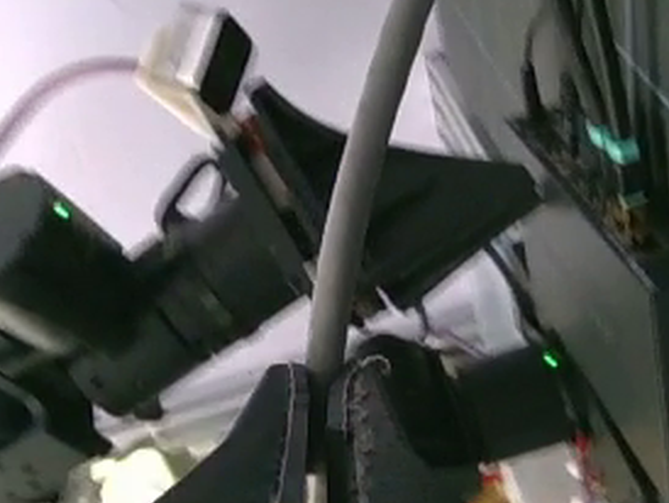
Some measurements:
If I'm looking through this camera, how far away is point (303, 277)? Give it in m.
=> I'd estimate 0.382 m.
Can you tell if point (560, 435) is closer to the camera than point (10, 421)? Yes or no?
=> no
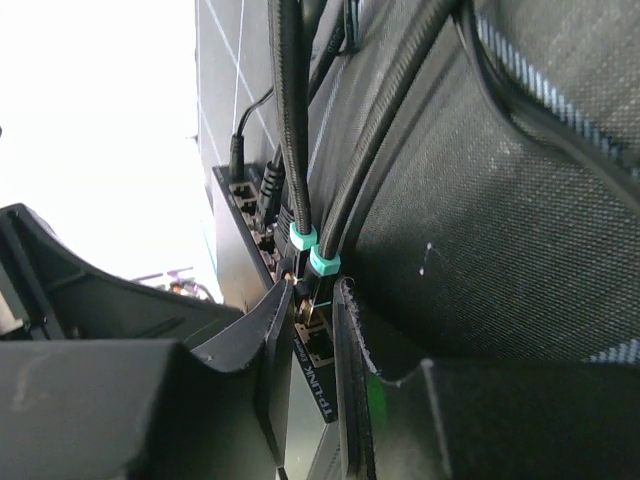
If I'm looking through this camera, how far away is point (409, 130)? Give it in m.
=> I'd estimate 0.100 m.
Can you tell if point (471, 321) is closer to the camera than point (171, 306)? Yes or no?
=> yes
